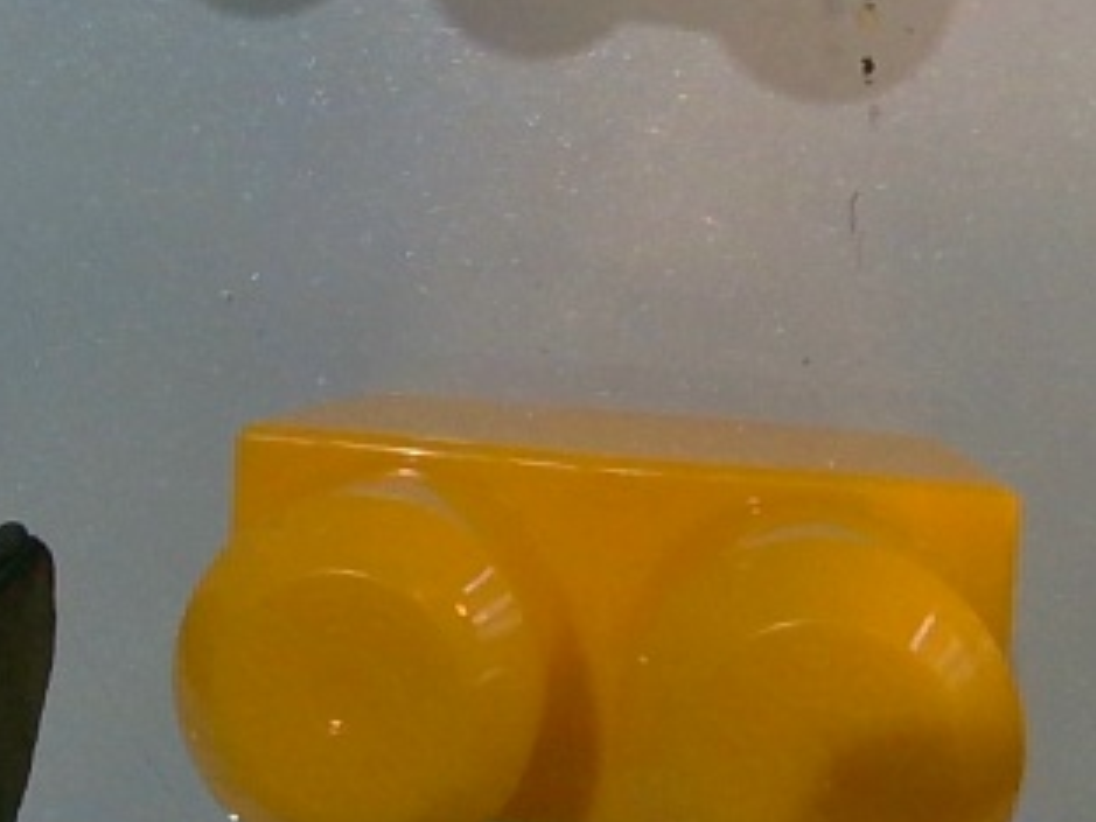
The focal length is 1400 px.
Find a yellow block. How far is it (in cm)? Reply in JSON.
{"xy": [691, 638], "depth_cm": 9.0}
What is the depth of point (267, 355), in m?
0.154
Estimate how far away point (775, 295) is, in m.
0.145
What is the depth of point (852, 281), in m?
0.144
